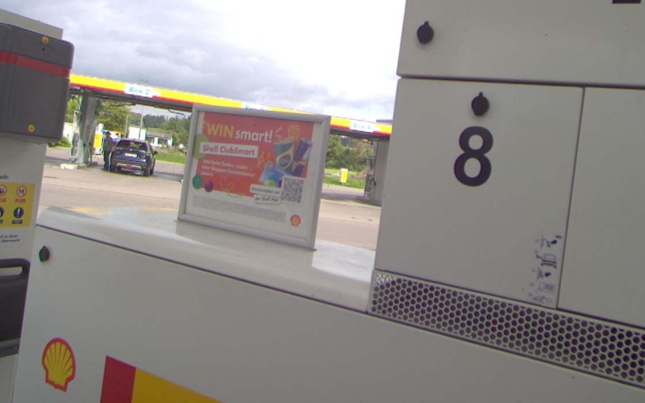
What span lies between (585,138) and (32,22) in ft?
84.4

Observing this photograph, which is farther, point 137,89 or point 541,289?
point 137,89

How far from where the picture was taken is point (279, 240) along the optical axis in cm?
1266

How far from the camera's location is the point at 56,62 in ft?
6.58

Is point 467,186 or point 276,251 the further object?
point 467,186

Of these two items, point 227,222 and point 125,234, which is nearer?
point 125,234

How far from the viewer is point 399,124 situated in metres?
30.5

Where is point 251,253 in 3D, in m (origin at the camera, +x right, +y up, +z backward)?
(-1.14, -0.80, -9.25)

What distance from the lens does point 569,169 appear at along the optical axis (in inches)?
1082

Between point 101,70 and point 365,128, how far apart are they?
23.9m

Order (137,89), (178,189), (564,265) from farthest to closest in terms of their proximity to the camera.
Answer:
1. (137,89)
2. (178,189)
3. (564,265)

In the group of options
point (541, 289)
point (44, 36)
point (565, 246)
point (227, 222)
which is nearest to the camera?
point (44, 36)

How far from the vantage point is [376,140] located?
30590 millimetres

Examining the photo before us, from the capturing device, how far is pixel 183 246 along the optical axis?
8997mm

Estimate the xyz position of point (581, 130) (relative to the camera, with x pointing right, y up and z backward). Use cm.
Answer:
(1118, 294, -2435)

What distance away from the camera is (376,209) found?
81.3 ft

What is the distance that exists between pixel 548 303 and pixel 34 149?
8.32 meters

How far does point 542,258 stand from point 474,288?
7.72 ft

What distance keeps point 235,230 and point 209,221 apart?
108 centimetres

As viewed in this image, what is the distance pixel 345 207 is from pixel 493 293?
15.2 meters

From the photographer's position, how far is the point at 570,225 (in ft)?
89.4

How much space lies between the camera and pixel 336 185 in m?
44.3

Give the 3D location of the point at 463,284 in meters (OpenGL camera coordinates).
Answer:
(2.31, -1.29, -9.40)
